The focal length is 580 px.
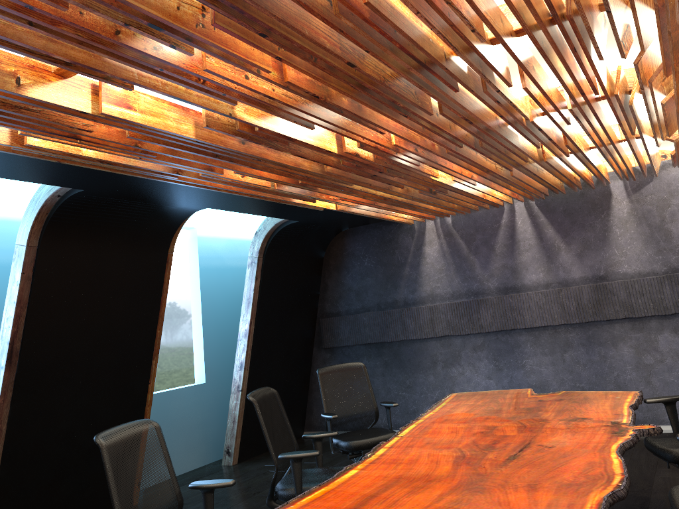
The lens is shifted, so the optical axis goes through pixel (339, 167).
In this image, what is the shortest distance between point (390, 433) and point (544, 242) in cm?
344

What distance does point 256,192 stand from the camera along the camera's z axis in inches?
220

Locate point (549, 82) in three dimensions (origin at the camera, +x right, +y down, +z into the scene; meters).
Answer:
(1.43, -0.58, 3.98)

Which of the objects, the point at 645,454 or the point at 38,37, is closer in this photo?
the point at 38,37

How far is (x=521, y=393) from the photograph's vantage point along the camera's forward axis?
17.8 ft

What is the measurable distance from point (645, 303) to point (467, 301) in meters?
2.20

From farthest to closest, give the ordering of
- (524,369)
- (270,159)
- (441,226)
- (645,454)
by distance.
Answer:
1. (441,226)
2. (524,369)
3. (645,454)
4. (270,159)

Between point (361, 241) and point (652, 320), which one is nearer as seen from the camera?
point (652, 320)

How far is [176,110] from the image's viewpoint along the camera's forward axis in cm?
368

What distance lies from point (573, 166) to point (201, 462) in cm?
614

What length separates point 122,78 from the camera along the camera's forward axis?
9.22 ft

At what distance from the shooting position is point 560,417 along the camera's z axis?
4.16 meters

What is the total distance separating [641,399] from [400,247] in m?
4.45

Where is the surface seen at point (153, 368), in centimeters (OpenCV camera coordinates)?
(-208, 226, 651)

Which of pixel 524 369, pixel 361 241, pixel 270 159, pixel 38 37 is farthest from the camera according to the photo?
pixel 361 241

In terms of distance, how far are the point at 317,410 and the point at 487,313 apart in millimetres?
3153

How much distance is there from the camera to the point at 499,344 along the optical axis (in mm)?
7776

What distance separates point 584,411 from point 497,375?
3.61m

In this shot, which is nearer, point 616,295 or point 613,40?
point 613,40

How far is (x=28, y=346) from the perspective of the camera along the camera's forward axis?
5.25 m

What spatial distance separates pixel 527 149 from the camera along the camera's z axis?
531 cm

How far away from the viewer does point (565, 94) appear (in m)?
4.19

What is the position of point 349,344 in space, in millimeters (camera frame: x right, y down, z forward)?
(157, 2717, 8890)
